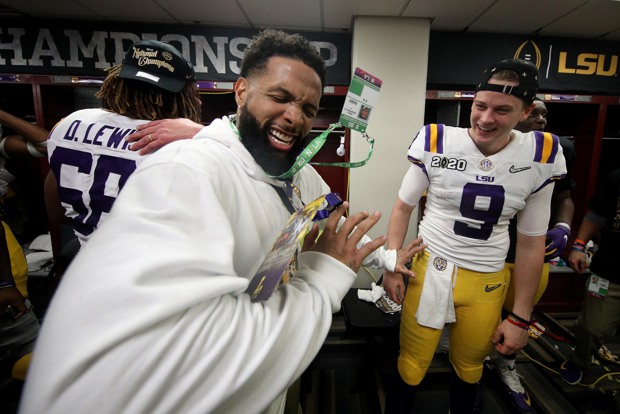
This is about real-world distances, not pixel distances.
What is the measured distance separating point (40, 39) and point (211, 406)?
363 centimetres

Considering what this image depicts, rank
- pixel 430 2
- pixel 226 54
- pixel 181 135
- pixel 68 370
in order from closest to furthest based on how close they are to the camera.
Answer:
pixel 68 370 → pixel 181 135 → pixel 430 2 → pixel 226 54

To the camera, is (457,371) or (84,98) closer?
(457,371)

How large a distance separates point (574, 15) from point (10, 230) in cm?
488

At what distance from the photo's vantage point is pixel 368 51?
2.50 metres

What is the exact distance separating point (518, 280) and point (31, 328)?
266 cm

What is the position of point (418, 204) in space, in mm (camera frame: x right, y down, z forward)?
(1165, -26, 2844)

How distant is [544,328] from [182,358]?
334 cm

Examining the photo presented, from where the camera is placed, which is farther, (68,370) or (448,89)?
(448,89)

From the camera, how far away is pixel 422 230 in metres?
1.40

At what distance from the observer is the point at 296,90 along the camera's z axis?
0.74 metres

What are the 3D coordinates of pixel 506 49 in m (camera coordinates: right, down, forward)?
(2.01, -1.60, 2.70)

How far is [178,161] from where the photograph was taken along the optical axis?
0.44 metres

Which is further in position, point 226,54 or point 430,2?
point 226,54

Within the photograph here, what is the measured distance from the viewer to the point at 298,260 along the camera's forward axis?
67 centimetres

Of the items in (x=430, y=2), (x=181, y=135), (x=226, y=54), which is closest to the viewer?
(x=181, y=135)

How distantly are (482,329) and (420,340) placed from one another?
29 cm

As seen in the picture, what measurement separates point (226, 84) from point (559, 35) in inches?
134

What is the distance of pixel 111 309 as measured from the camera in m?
0.32

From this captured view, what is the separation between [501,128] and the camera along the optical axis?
1150 millimetres

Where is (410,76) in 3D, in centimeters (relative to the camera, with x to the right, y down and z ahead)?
(96, -125, 254)

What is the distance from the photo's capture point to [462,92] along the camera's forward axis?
2582 millimetres

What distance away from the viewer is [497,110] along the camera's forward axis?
1.14 m
